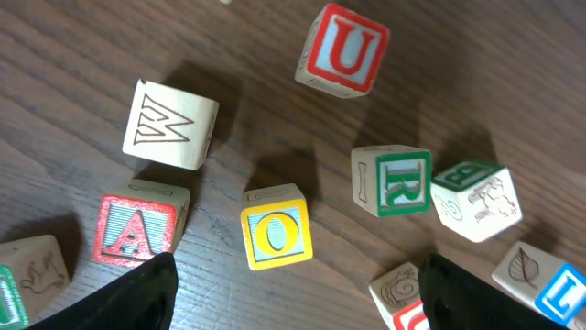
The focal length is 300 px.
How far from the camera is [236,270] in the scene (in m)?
0.16

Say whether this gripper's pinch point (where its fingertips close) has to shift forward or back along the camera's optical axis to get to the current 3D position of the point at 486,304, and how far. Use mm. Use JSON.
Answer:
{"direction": "back", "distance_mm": 33}

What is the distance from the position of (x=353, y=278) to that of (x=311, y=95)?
0.11 m

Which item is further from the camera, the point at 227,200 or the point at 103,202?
the point at 227,200

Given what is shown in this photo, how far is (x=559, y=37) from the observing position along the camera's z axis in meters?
0.17

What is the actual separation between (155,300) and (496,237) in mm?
197

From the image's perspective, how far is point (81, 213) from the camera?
0.478 feet

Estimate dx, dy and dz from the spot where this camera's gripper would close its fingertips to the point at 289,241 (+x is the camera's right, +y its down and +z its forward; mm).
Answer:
(-1, 0, 37)

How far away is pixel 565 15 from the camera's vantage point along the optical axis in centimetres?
17.1

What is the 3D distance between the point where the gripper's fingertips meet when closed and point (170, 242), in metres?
0.06

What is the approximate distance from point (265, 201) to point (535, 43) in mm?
179

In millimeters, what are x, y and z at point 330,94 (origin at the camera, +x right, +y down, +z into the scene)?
(19, -37, 156)

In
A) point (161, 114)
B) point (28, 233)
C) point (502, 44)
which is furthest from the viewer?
point (502, 44)

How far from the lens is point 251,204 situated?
0.13 metres

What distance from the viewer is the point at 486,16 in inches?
6.44

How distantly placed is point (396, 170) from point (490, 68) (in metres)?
0.09

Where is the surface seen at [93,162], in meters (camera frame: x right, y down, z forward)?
(-0.098, -0.001, 0.143)

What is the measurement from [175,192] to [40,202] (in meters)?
0.07

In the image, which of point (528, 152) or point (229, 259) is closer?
point (229, 259)

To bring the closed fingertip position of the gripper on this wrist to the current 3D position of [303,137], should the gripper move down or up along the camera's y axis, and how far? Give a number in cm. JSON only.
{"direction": "up", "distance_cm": 4.8}

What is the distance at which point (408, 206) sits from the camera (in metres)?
0.14

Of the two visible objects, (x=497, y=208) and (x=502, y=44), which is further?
(x=502, y=44)

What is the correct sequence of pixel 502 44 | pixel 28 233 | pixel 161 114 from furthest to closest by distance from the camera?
pixel 502 44 → pixel 28 233 → pixel 161 114

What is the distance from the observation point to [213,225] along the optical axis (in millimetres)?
157

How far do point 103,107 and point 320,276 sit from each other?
144 mm

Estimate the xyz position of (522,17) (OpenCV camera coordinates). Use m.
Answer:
(0.129, -0.084, 0.167)

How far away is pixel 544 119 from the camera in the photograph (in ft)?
0.59
